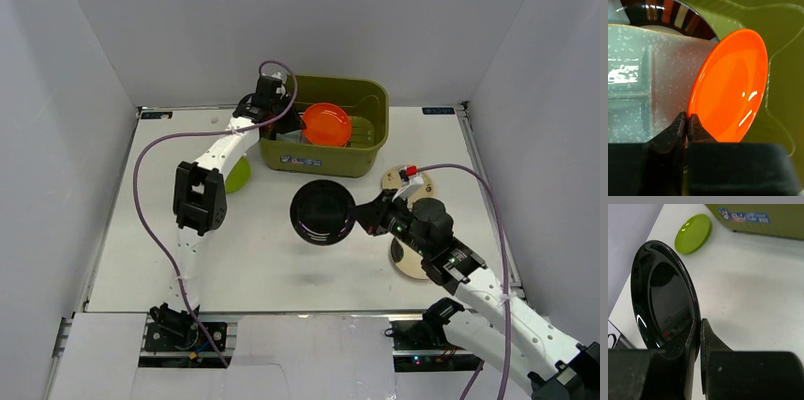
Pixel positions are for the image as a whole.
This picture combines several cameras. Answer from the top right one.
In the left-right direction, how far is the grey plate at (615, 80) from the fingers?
Approximately 75 millimeters left.
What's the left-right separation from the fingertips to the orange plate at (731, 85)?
It's 49 millimeters right.
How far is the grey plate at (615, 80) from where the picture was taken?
Somewhere near 162 millimeters.
